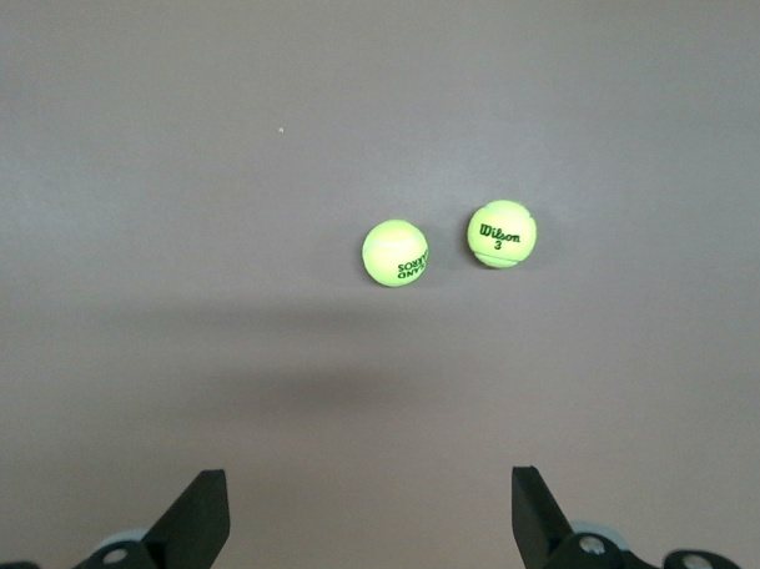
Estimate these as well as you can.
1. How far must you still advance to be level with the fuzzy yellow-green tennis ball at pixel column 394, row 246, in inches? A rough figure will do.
approx. 13 in
